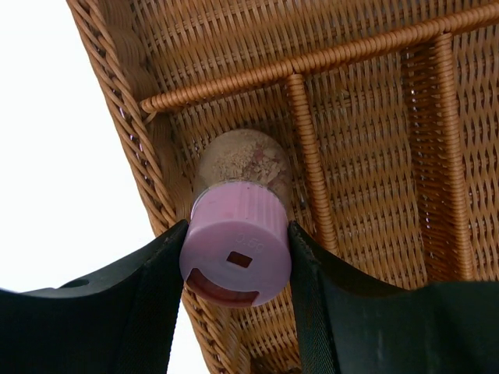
gap fingertips the cap: 33 mm.
